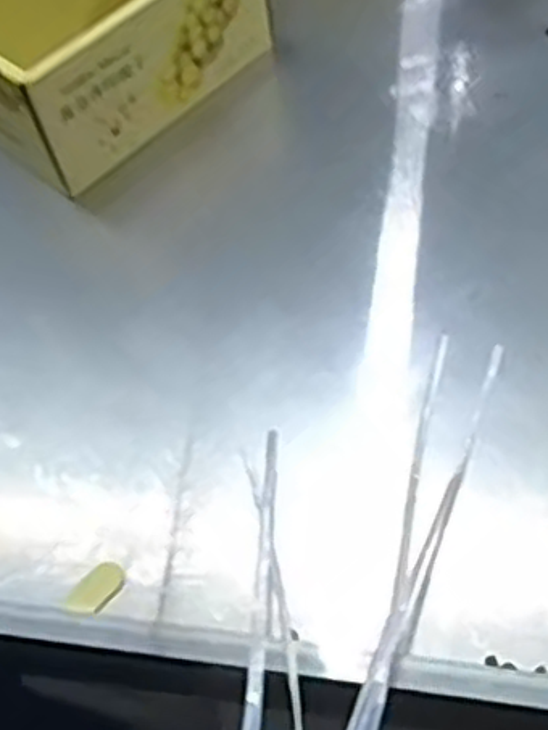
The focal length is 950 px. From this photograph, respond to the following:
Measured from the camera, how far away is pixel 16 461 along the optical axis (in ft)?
2.056

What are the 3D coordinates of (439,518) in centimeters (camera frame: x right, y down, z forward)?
(9.9, 9.2, 55.8)

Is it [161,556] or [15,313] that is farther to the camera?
[15,313]

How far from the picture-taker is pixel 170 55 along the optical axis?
0.740 m

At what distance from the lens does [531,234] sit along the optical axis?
0.672 m

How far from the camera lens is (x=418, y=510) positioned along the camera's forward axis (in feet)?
1.835

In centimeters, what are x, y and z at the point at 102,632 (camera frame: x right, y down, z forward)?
(-9.1, 14.5, 51.6)

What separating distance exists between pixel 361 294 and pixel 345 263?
0.113 feet

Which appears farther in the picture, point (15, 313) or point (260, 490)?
point (15, 313)

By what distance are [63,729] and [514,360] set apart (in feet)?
2.596

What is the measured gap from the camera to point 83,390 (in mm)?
659

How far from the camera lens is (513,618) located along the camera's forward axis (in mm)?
518

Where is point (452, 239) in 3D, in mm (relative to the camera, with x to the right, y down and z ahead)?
(129, -89, 678)

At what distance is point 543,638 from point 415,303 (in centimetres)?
24.5

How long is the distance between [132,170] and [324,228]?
15.9cm

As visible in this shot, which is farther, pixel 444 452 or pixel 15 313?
pixel 15 313

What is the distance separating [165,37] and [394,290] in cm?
25.9

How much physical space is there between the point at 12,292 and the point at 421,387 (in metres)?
0.315

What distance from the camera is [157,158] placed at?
0.767 metres

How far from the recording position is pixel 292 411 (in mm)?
613

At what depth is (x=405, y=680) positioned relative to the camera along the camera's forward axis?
0.483 m
